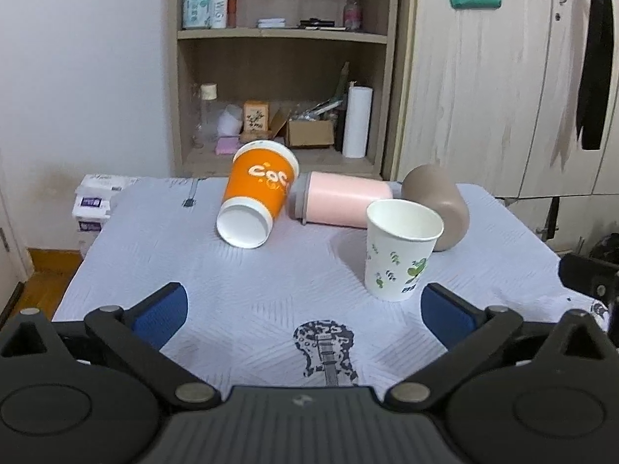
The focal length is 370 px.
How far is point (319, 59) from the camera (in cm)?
100.4
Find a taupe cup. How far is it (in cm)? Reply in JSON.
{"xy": [427, 184], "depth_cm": 41.7}
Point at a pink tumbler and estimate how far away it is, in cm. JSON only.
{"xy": [338, 200], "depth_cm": 42.9}
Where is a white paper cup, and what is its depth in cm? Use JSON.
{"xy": [406, 224], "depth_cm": 34.4}
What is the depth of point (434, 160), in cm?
81.0
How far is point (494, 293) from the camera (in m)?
0.342
